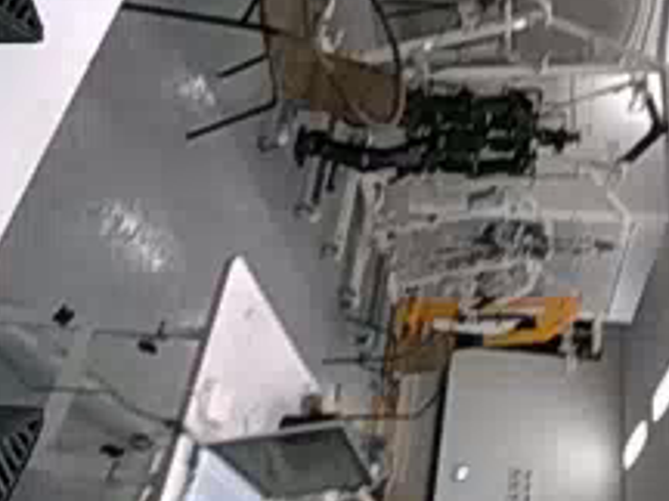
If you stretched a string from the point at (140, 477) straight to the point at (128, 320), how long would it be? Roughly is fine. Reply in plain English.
approx 4 ft
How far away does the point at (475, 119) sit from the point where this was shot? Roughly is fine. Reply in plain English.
Its depth is about 10 ft.
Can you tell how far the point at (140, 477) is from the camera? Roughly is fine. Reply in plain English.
Close to 4 ft.
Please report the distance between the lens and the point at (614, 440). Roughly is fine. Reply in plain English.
The depth is 25 ft.
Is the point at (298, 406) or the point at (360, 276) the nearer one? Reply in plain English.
The point at (298, 406), it seems.
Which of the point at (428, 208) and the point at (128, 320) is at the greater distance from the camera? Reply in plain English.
It's the point at (428, 208).
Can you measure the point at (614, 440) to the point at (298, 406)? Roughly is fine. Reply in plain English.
Looks like 23 ft.
